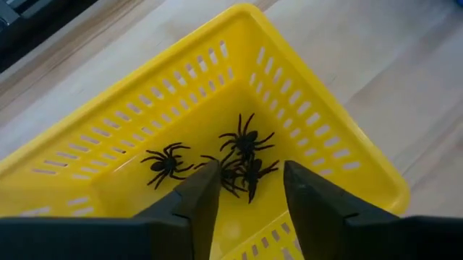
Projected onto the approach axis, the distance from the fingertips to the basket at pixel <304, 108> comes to 1.6 cm.
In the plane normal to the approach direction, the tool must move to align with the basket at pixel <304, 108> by 2.5 cm to the right and 2.7 cm up.
